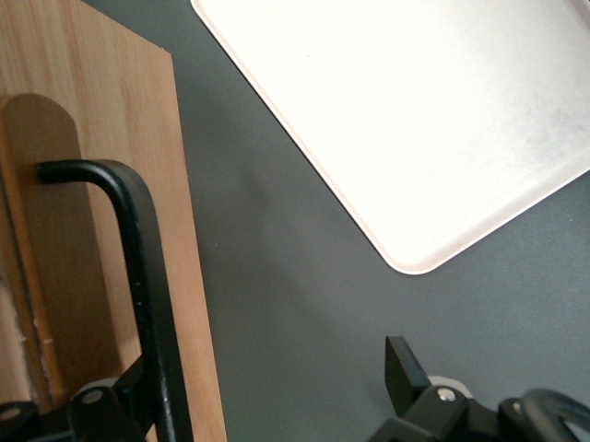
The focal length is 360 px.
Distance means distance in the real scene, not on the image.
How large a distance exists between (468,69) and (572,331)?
285mm

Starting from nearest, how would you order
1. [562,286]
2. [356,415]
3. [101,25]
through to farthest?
[101,25] < [562,286] < [356,415]

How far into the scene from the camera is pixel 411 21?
1.081ft

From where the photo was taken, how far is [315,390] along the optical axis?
1.386 ft

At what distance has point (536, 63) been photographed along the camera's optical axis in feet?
1.049

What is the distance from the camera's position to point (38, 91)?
122mm

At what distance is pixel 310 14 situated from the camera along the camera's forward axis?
0.342 m

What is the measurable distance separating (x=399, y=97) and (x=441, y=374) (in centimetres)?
30.2

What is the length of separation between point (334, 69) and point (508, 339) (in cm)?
33.4

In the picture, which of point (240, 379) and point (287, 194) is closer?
point (287, 194)

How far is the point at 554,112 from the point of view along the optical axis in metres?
0.325

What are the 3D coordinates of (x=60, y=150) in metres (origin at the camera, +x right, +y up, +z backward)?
(-0.086, 0.025, -0.127)

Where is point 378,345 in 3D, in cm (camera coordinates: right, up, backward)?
(8.9, -14.0, -39.8)

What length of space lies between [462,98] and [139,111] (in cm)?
29.0

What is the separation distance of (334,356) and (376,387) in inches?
2.38

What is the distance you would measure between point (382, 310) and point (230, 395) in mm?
221

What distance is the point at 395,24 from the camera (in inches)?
13.07

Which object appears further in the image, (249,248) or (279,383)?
(279,383)

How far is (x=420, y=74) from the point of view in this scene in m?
0.337

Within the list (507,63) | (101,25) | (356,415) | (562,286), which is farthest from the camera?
(356,415)

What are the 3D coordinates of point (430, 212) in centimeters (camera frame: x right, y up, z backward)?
(13.3, 0.9, -36.0)

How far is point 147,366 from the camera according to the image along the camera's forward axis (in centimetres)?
11.0

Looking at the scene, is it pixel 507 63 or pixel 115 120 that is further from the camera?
pixel 507 63
